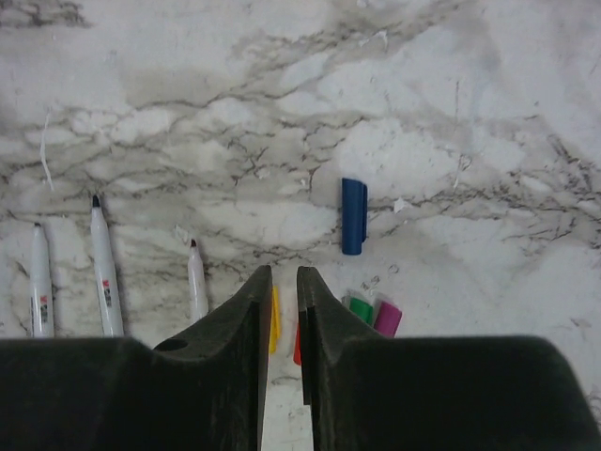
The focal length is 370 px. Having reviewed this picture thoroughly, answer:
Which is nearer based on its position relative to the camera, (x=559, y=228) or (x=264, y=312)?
(x=264, y=312)

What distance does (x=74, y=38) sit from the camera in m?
0.187

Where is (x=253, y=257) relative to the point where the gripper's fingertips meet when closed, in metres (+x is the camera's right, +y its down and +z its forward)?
(-0.021, -0.001, 0.059)

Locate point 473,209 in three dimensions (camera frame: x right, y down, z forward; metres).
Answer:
(0.098, -0.010, 0.211)

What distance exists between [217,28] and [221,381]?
0.621 feet

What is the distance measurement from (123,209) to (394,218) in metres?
0.150

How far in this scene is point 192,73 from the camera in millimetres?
192

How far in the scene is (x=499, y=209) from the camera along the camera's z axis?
0.212m

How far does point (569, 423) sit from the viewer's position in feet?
0.099

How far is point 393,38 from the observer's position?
19.6 cm

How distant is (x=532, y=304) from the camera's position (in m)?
0.221

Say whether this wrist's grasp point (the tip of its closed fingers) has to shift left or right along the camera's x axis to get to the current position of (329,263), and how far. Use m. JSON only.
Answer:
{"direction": "right", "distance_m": 0.022}

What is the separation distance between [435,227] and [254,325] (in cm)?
15.2

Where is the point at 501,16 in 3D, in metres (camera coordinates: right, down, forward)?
(0.108, -0.114, 0.197)

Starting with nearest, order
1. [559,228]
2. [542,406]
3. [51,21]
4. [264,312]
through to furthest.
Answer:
1. [542,406]
2. [264,312]
3. [51,21]
4. [559,228]

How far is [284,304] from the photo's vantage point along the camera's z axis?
0.212 meters

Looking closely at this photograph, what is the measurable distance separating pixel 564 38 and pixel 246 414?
0.245 metres

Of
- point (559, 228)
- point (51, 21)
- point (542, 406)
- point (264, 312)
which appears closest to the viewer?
point (542, 406)

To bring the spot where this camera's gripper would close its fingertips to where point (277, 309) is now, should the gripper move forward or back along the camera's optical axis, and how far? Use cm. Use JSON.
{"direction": "forward", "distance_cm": 6.3}

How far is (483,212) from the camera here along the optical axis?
0.211 m

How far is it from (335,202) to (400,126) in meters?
0.055

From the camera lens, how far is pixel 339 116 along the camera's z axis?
7.86 inches

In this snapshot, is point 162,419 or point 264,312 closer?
point 162,419

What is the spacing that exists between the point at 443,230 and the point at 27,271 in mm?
234

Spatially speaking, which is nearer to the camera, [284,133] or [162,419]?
[162,419]

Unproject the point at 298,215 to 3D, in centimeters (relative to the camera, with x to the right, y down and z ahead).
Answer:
(-0.2, -0.6, 20.6)

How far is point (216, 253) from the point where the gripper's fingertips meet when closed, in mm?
70
